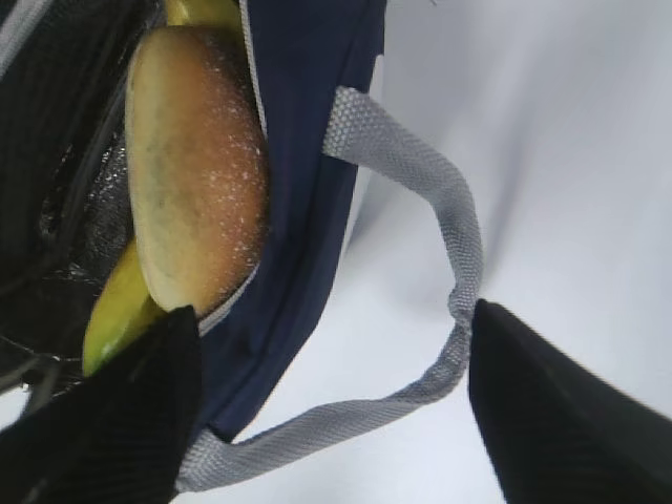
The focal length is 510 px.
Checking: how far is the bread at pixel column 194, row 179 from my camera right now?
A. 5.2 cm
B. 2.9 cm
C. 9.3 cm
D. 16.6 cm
D. 16.6 cm
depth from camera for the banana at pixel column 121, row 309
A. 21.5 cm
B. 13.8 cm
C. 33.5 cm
A. 21.5 cm
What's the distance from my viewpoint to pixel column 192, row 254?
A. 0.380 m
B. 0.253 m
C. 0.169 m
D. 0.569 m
C. 0.169 m
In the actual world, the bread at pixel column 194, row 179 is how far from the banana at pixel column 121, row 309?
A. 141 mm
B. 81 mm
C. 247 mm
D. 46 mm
B. 81 mm
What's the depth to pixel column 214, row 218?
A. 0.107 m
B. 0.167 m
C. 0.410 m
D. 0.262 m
B. 0.167 m
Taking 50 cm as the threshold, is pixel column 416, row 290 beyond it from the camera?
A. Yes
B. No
B. No
